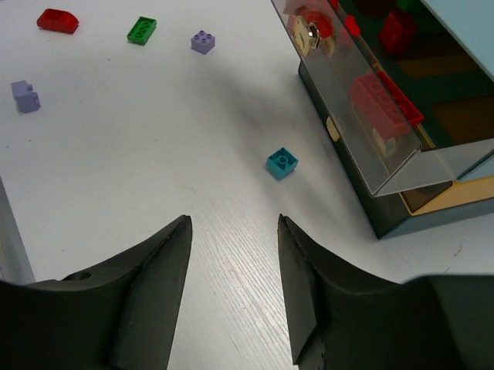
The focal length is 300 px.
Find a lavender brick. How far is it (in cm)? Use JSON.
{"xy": [203, 42], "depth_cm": 54.1}
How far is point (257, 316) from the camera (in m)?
0.343
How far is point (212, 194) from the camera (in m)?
0.414
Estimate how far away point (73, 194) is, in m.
0.396
